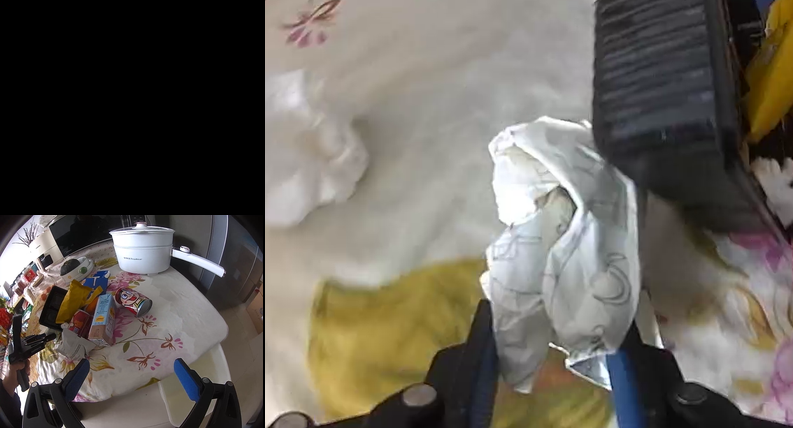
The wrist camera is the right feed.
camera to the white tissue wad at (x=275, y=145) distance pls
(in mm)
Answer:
Around 126 mm.
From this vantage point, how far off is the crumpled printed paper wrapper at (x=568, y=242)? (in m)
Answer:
Around 0.101 m.
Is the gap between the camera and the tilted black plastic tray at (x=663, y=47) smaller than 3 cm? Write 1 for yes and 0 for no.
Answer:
0
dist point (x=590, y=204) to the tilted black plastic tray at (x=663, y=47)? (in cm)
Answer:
Around 4.1 cm.
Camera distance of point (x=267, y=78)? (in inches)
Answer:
Around 4.9 in.
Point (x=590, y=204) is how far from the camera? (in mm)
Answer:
Around 102 mm.
